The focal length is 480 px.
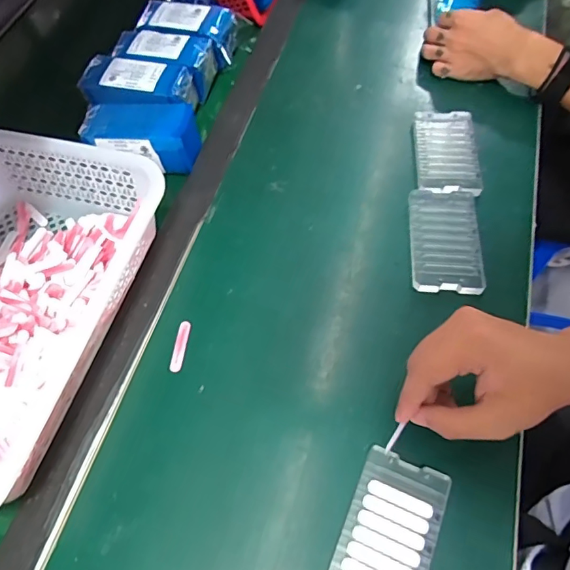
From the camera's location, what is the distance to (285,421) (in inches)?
16.50

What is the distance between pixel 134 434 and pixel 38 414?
0.08 m

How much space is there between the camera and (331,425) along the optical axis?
0.41m

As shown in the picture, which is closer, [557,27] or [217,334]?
[217,334]

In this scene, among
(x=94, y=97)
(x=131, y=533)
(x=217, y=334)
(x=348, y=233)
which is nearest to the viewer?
(x=131, y=533)

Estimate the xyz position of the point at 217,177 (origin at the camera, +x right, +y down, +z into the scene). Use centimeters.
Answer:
(-8.2, -13.1, 58.2)

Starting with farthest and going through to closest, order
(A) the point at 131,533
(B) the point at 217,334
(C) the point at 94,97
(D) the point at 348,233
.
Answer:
(C) the point at 94,97 → (D) the point at 348,233 → (B) the point at 217,334 → (A) the point at 131,533

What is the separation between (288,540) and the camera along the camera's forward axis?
378 mm

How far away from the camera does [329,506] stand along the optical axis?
0.39 meters

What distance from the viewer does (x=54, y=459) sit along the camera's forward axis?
412mm

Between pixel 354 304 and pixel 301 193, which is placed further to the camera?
pixel 301 193

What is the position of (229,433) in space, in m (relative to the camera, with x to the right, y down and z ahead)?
(-0.049, 0.130, 0.415)

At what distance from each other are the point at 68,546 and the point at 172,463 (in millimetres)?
98

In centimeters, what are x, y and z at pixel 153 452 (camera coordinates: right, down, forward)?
(-11.3, 14.5, 40.8)

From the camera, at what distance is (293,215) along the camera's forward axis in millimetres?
533

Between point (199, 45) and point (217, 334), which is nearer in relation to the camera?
point (217, 334)

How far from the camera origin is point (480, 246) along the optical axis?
1.605 ft

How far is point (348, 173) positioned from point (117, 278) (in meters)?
0.28

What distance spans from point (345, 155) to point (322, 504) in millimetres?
380

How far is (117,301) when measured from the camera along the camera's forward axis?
1.516 ft

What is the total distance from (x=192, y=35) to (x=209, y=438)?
50.3 cm

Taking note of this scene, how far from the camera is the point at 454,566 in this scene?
35.2 cm

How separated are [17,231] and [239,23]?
0.41 metres
